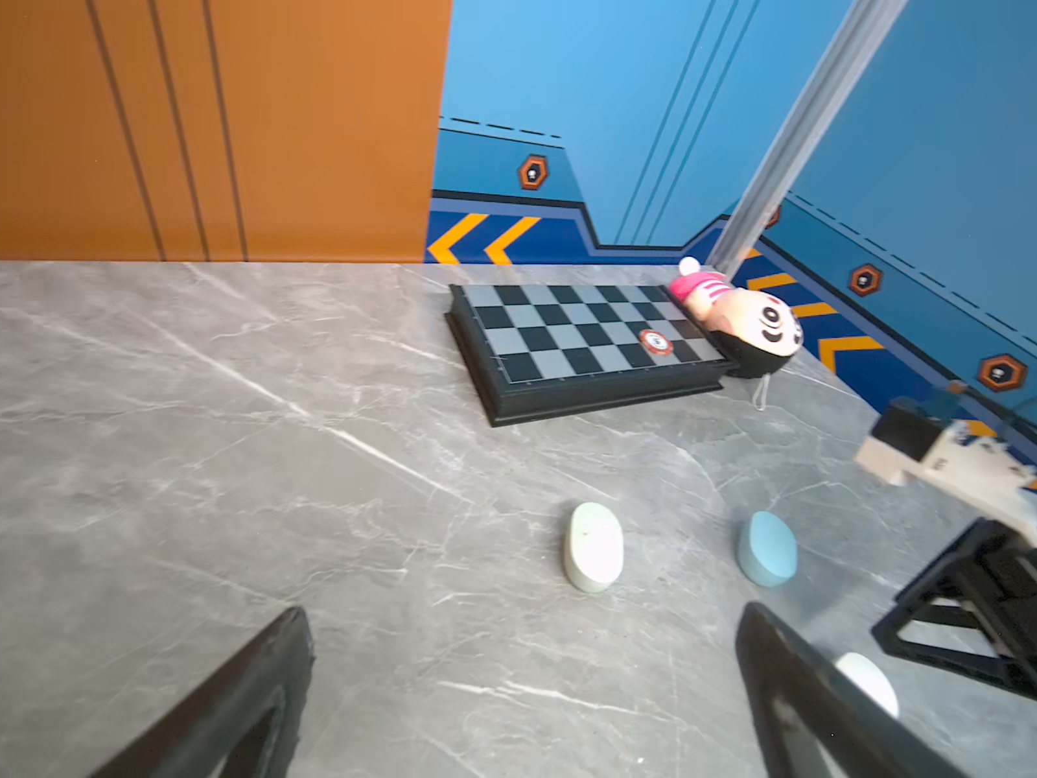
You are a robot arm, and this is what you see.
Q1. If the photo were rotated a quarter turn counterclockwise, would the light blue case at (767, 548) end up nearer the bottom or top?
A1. top

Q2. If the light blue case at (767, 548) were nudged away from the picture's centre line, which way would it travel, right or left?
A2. right

